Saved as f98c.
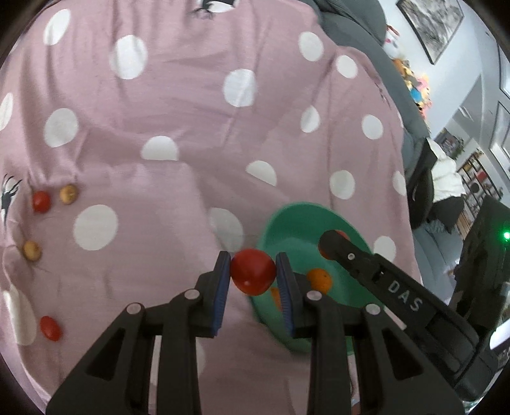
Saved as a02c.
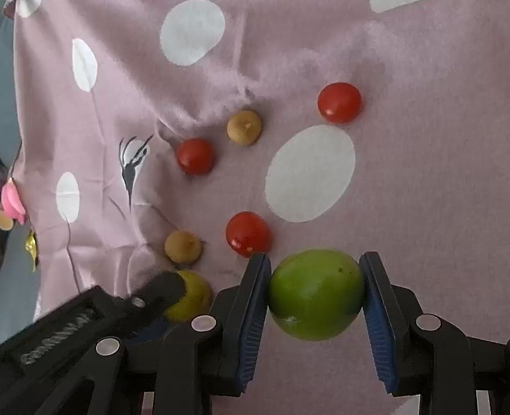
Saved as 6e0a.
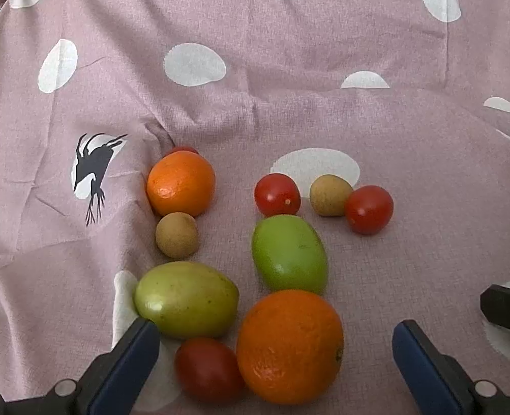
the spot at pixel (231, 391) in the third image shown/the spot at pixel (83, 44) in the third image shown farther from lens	The spot at pixel (83, 44) in the third image shown.
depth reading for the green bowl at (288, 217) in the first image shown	10 in.
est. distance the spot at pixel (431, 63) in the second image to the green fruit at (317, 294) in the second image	7 in.
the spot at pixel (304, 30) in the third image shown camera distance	12 in.
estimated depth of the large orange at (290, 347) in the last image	4 in.
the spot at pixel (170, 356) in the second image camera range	3 in.
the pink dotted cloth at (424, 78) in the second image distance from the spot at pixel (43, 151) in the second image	20 in.
